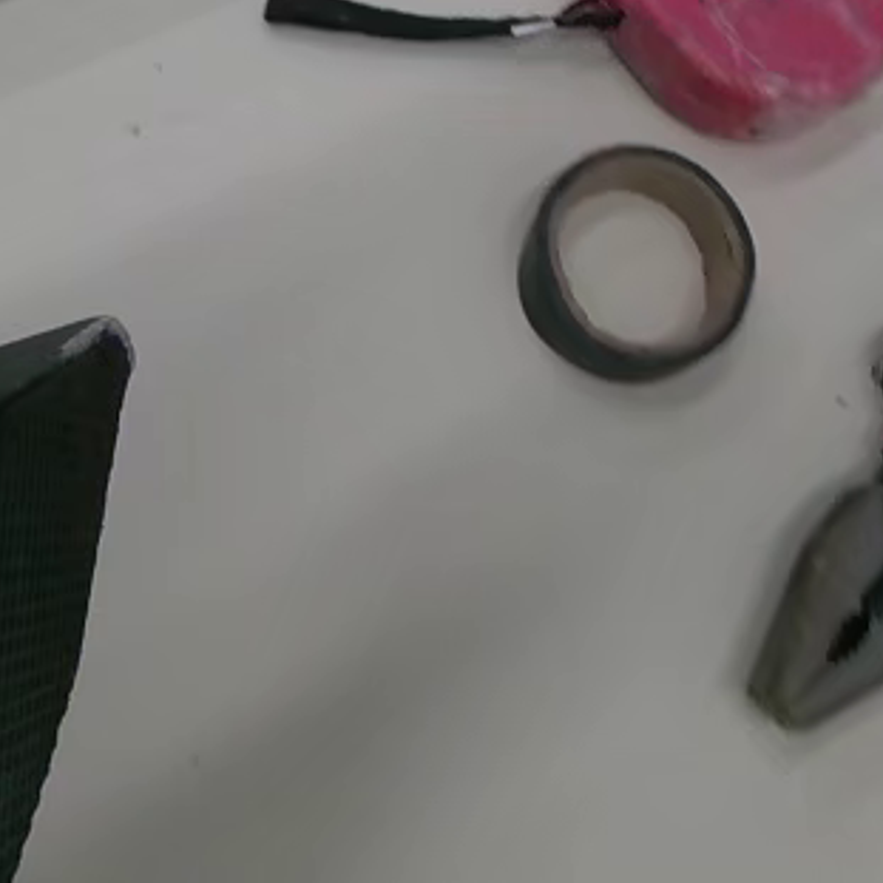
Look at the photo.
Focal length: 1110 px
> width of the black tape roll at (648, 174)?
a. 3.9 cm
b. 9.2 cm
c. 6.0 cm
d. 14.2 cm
a
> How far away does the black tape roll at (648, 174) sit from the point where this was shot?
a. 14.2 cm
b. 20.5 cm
b
